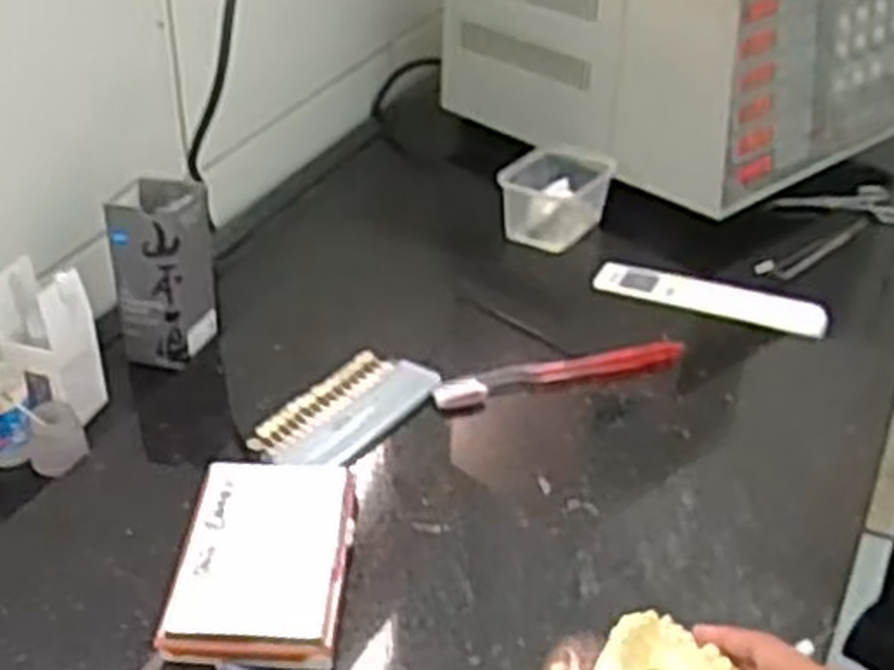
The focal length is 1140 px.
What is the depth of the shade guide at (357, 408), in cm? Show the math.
Edge pixels: (275, 464), (414, 362)
Real size ~ 12.1 cm
Apparent size = sqrt((414 - 275)**2 + (464 - 362)**2) = 172 px
Depth = focal length * real size / apparent size = 1140 * 12.1 / 172 = 80.2 cm
